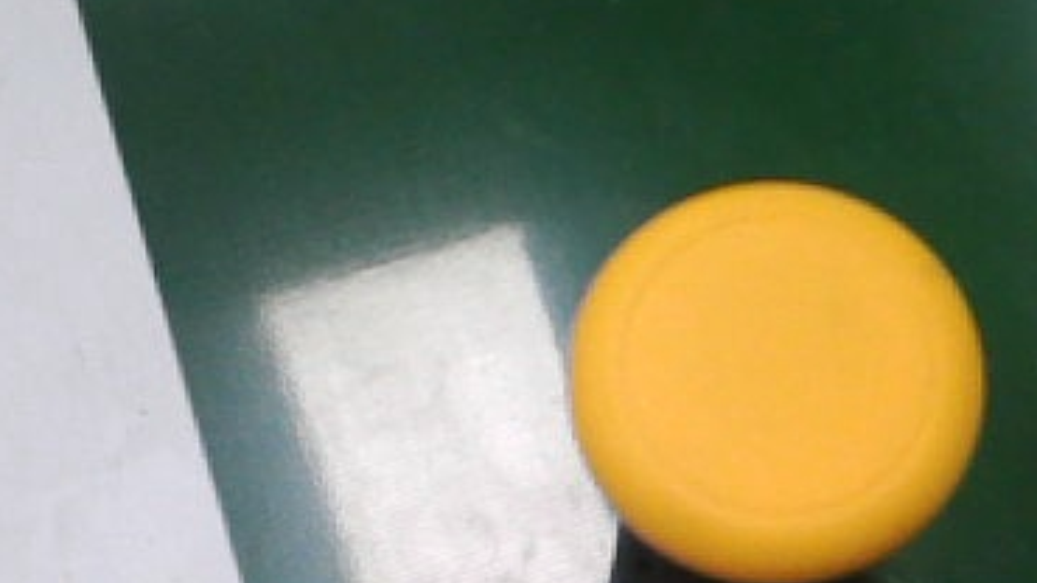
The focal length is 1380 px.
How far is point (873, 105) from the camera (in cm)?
21.6
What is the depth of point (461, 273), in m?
0.207
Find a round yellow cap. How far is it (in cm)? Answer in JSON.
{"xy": [777, 346], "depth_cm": 12.4}
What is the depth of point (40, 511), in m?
0.267
